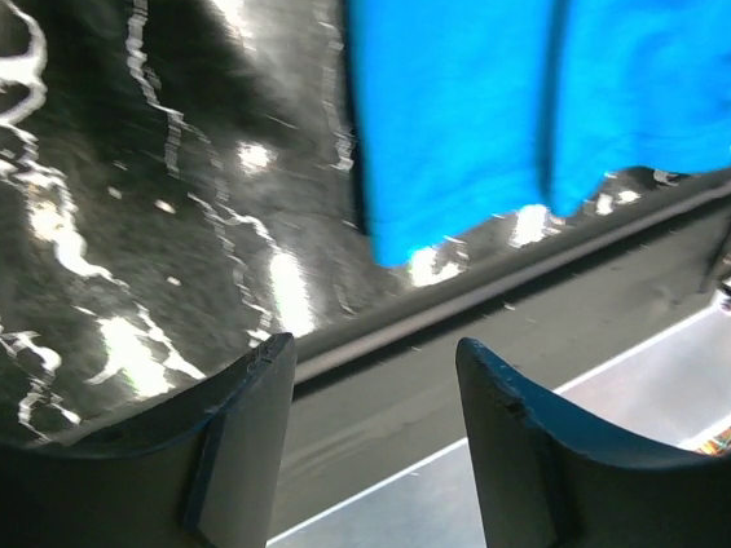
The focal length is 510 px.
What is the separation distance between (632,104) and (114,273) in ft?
0.717

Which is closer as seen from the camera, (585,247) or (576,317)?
(585,247)

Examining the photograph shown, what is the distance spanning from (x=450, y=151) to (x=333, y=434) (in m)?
0.172

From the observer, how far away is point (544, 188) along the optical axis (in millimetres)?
218

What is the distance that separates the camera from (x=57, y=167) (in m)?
0.142

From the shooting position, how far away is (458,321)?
0.276 m

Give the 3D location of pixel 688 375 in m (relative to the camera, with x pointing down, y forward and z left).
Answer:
(0.110, 0.526, -0.349)

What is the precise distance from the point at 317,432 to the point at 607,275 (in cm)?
20.4

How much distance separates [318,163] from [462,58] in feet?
0.200

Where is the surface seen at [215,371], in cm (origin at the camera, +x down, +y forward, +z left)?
(4.2, 21.6, 6.4)

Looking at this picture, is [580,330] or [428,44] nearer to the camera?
[428,44]

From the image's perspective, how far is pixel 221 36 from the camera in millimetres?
140

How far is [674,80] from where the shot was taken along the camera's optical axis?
0.704 feet

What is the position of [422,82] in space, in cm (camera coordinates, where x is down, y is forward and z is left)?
(-6.5, 16.9, -1.9)

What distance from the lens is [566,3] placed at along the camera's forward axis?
6.89 inches

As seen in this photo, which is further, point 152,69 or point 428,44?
point 428,44

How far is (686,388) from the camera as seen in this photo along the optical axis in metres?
0.549

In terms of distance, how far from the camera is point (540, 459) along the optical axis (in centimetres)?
7.4

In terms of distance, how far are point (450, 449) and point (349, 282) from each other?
0.197m

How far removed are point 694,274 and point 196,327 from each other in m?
0.363

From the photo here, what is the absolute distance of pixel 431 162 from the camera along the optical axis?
0.617 ft

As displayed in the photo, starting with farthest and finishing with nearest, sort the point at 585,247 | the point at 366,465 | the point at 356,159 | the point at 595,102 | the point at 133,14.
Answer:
1. the point at 366,465
2. the point at 585,247
3. the point at 595,102
4. the point at 356,159
5. the point at 133,14

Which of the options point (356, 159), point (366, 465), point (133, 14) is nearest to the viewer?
point (133, 14)
